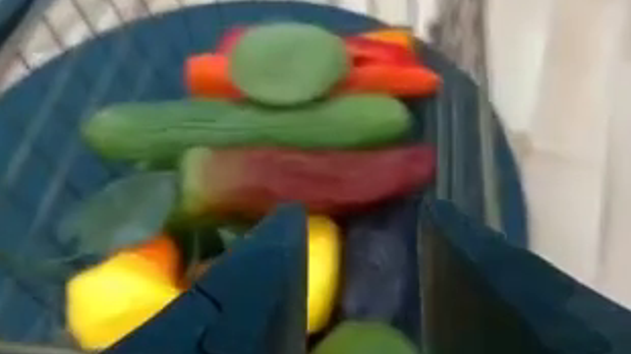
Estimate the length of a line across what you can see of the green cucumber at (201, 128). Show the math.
Actual size ≈ 16.9 cm
Edge pixels: (84, 136), (411, 116)
Size in the image = sqrt((411 - 84)^2 + (136 - 116)^2) = 328 px
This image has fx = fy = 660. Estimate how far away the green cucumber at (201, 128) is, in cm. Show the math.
Depth = focal length * actual size / size in the image = 660 * 16.9 / 328 = 34.0 cm
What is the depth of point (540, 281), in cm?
7.5
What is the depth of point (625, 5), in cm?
47.3
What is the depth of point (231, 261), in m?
0.081
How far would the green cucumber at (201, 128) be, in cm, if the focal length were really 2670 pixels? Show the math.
Depth = focal length * actual size / size in the image = 2670 * 16.9 / 328 = 137.6 cm
